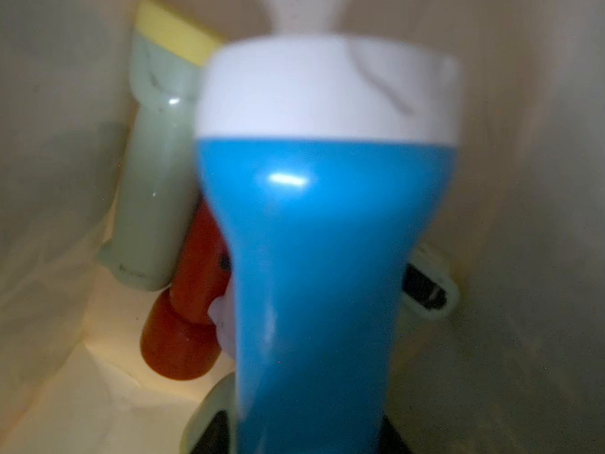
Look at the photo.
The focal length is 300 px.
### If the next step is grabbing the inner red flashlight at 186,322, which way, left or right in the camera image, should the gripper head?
left

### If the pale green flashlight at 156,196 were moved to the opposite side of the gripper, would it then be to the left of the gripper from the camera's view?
no

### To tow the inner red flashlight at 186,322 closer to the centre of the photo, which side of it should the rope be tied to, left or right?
right

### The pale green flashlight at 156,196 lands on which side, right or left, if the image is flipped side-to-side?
right

